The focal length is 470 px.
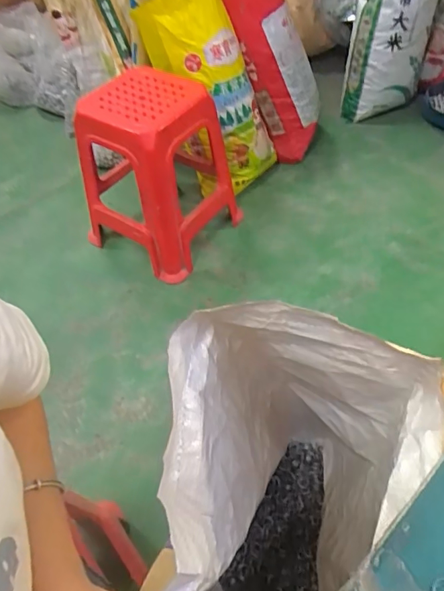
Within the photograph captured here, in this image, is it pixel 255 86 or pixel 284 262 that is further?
pixel 255 86

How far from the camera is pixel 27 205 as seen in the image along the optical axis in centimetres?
189.9

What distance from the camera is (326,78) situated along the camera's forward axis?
2.488 metres

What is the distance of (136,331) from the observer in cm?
138.4

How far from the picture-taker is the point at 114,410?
1.246m

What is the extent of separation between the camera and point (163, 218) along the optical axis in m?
1.342

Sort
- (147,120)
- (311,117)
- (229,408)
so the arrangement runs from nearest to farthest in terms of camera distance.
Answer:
(229,408), (147,120), (311,117)

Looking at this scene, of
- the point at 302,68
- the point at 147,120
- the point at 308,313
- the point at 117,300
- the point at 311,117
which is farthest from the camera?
the point at 311,117

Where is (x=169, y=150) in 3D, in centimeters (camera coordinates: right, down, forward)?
(-14.0, -38.5, 124.6)

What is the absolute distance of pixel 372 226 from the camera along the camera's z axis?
5.245 feet

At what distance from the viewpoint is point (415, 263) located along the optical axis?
1.474 metres

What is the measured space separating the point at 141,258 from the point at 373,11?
1.339 metres

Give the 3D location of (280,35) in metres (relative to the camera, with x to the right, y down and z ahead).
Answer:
(0.211, -0.936, 1.691)

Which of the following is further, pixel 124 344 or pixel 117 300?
pixel 117 300

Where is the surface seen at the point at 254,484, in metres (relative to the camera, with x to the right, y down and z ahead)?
(0.044, 0.256, 0.633)

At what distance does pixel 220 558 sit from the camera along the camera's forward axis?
46.8 centimetres

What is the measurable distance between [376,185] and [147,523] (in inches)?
55.53

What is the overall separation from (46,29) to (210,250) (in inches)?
61.70

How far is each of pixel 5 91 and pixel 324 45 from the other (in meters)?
1.682

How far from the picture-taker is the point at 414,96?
80.43 inches

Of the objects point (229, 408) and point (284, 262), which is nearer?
point (229, 408)

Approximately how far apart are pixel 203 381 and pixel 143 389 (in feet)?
2.611

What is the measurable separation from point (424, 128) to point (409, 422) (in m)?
1.836
